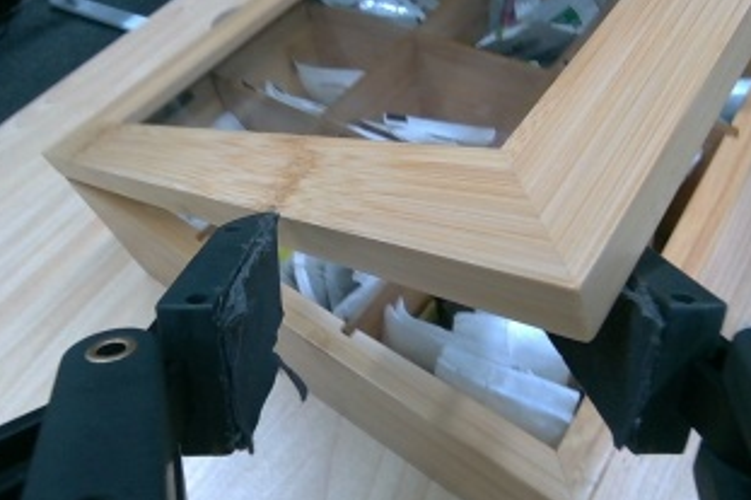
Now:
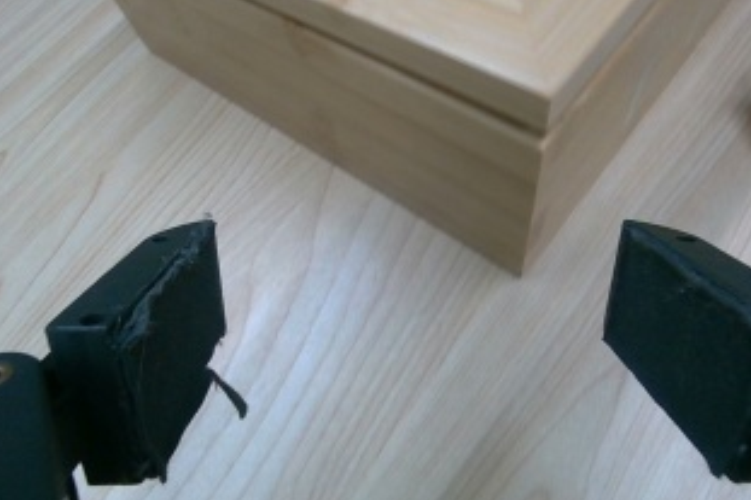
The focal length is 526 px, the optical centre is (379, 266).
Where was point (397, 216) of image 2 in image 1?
[410, 476]
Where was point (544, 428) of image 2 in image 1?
out of view
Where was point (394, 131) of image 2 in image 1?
[417, 435]
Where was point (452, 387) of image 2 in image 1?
out of view
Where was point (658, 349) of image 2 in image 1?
on the gripper
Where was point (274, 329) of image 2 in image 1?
out of view
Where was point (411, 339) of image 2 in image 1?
out of view
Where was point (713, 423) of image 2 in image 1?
on the gripper
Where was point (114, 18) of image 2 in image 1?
[111, 232]
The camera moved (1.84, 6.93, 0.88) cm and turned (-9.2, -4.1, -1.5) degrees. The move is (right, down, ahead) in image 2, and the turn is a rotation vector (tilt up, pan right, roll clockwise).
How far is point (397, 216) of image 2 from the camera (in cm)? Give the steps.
In image 1: (410, 476)
Lens distortion: small
Without the rotation = (410, 476) rotated by (9.2, 4.1, 1.5) degrees = (441, 385)
Disparity in y = 385 - 216 = 169 px
Pixels from centre = 385 - 266 = 119 px
Depth = (focal length × move down - pixels from centre × move ahead) / disparity = (526 × 6.93 - 119 × 0.88) / 169 = (3645.18 - 104.72) / 169 = 3540.46 / 169 = 20.9 cm
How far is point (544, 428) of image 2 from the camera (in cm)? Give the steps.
In image 1: out of view, so can't triangulate
Depth by eye ≈ 16.5 cm
